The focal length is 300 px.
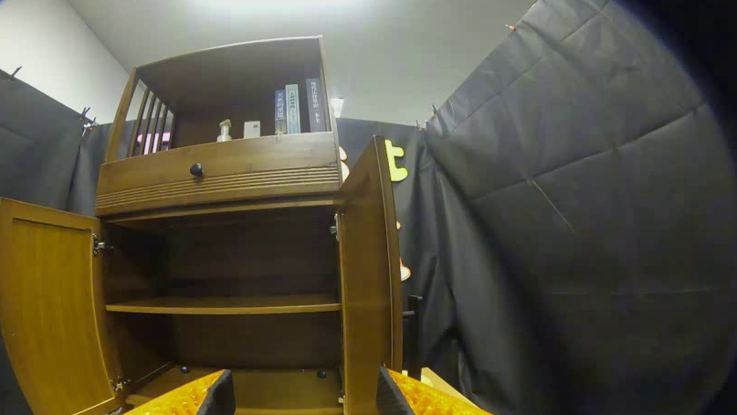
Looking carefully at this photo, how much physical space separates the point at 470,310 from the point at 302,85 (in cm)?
106.1

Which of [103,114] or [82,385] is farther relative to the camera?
[103,114]

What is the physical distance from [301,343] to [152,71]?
1111 millimetres

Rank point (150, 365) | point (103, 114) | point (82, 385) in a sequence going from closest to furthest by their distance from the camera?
1. point (82, 385)
2. point (150, 365)
3. point (103, 114)

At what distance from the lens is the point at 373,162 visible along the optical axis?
30.5 cm

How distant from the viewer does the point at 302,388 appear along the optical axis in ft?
2.08

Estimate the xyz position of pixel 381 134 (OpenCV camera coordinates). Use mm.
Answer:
(82, -451, 1578)

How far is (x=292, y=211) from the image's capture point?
1.871ft

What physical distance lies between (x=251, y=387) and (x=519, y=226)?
0.97 meters

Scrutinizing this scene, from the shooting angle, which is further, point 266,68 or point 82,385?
point 266,68

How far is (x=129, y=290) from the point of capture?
0.53 m

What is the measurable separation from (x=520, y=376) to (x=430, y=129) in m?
1.34

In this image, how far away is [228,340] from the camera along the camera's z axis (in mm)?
776

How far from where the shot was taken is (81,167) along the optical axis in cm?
89.2

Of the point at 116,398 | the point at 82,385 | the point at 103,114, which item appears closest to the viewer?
the point at 82,385

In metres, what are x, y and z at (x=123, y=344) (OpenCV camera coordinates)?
(-0.568, 0.352, 0.441)

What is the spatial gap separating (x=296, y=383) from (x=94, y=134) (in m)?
1.59

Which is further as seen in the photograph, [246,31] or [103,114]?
[246,31]

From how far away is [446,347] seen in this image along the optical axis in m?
1.15

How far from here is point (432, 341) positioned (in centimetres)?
119.5

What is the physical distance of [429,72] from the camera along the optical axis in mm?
1924

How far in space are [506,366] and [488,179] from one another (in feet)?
2.48

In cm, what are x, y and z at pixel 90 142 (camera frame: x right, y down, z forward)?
(-132.2, -46.0, 94.6)
